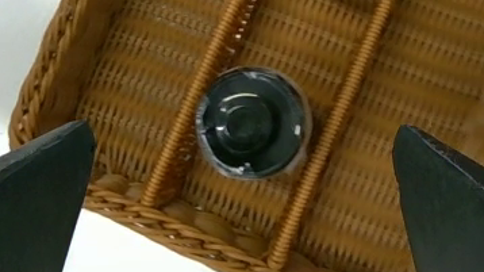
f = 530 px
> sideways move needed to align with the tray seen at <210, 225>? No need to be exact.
left by 1in
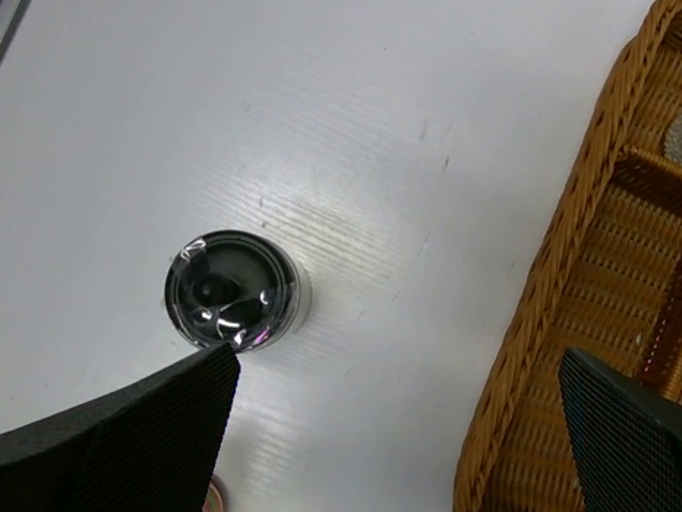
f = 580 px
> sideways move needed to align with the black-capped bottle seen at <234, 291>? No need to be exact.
left by 3in
